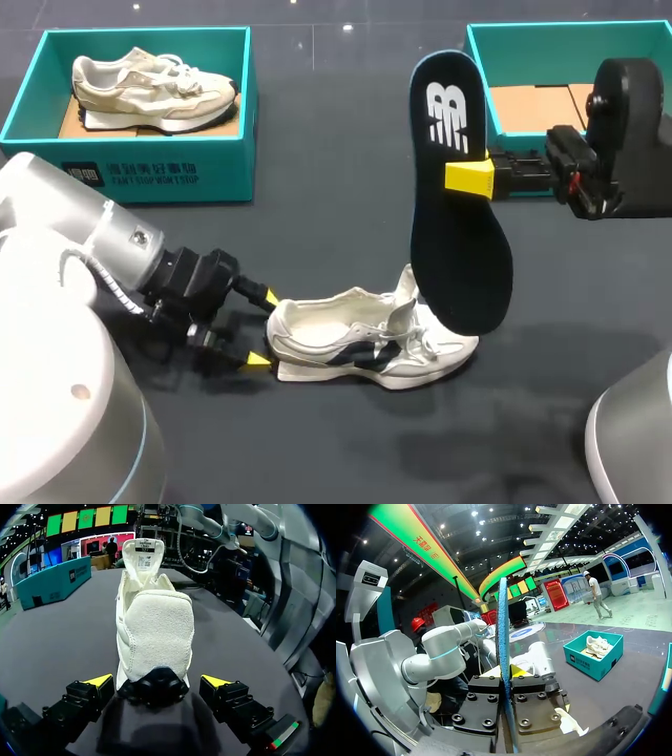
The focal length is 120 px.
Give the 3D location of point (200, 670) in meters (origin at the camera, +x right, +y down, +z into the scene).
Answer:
(0.051, 0.061, 0.173)

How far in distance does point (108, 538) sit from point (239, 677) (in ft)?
20.986

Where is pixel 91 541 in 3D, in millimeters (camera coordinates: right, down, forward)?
(-3522, -4248, 3667)

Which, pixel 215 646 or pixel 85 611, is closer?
pixel 215 646

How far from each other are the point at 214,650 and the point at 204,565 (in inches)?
107.00

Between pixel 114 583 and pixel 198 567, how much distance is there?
2.376 metres

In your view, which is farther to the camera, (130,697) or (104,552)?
(104,552)

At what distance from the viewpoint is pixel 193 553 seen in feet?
7.108

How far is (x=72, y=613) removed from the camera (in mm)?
251

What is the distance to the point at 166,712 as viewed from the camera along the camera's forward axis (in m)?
0.116

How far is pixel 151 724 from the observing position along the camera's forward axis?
0.102 metres

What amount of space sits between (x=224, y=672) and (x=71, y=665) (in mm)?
246

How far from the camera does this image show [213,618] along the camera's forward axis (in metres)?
0.312

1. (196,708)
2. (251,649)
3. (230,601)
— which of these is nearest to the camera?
(196,708)

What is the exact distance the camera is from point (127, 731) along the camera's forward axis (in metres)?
0.089

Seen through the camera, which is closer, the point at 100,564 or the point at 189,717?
the point at 189,717

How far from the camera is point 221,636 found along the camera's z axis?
0.815 feet

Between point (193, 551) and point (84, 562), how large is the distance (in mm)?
2368

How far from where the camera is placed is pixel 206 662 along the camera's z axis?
0.187m

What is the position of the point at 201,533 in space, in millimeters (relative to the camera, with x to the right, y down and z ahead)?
(724, -2007, 1844)

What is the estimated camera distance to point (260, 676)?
6.54 inches

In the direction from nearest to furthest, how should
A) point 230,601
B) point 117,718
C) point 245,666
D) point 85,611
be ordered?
point 117,718 < point 245,666 < point 85,611 < point 230,601

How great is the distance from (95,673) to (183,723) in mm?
134
